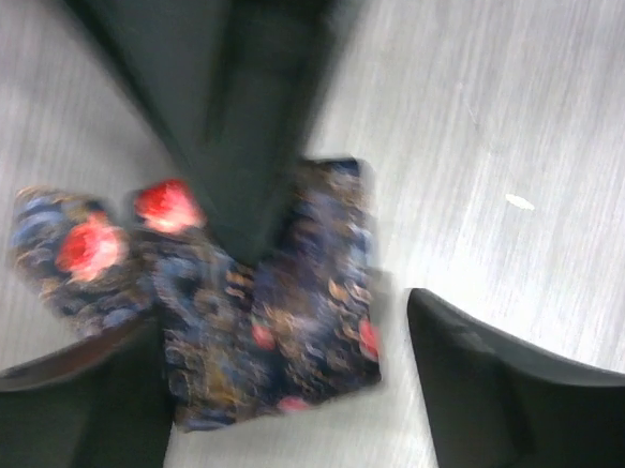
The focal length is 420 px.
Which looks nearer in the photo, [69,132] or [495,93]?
[69,132]

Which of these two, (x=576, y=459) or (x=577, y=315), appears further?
(x=577, y=315)

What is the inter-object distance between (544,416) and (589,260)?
0.456ft

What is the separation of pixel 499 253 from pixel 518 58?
0.255ft

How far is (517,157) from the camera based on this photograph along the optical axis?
16.9 centimetres

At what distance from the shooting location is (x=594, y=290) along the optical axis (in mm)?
177

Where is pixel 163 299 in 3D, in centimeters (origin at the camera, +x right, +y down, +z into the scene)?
(-4.0, 1.8, 11.3)

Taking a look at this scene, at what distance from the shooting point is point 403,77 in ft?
0.527

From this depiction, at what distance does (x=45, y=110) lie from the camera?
0.144m

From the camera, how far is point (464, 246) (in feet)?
0.550

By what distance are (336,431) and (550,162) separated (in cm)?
13.9

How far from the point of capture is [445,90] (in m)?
0.163

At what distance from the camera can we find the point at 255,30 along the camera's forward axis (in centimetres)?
8.5

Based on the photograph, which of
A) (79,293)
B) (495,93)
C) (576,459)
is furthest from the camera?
(495,93)

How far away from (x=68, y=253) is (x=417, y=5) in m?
0.154

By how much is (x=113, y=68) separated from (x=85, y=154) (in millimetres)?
67

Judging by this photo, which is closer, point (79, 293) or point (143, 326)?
point (143, 326)

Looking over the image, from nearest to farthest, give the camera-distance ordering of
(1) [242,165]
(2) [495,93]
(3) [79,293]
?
(1) [242,165], (3) [79,293], (2) [495,93]

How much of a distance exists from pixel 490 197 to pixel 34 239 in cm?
16.7

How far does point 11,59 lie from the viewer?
0.142 metres

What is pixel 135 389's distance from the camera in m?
0.094

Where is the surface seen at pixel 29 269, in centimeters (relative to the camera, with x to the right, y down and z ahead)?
(-9.5, 1.2, 14.0)

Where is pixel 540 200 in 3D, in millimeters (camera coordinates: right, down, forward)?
(94, -14, 171)
